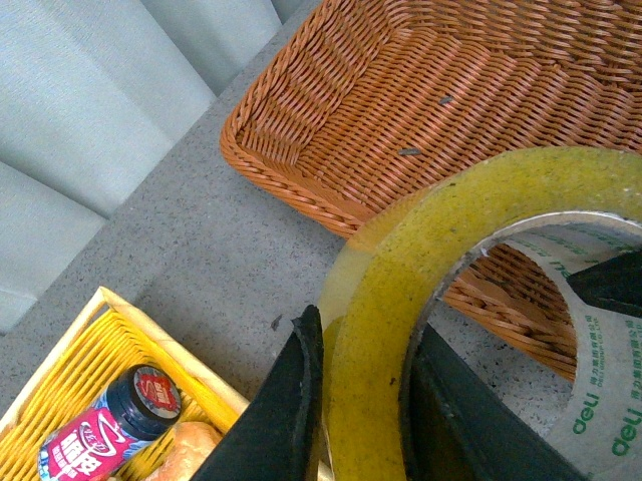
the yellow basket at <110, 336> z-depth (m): 0.280
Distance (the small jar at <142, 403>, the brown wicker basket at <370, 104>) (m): 0.275
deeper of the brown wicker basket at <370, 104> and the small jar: brown wicker basket
